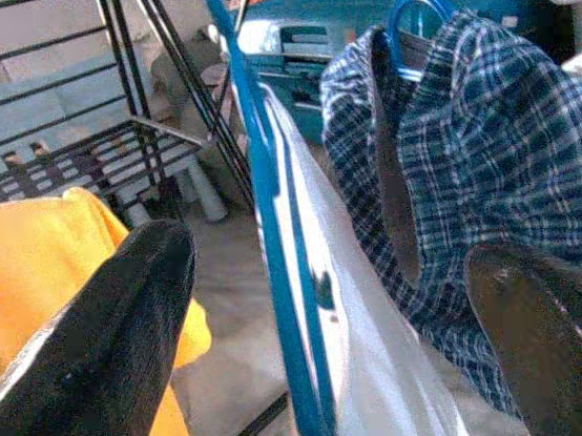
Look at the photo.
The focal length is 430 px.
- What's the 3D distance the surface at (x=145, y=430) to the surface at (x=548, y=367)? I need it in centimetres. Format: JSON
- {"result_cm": 7.2}
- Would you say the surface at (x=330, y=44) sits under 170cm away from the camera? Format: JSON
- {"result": true}
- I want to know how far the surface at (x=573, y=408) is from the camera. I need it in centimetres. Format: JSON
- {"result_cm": 6.7}
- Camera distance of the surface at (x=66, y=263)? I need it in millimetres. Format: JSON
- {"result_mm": 293}
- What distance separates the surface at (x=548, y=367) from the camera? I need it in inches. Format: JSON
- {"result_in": 2.8}
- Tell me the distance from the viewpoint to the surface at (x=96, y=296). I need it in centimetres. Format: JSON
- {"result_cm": 6.7}
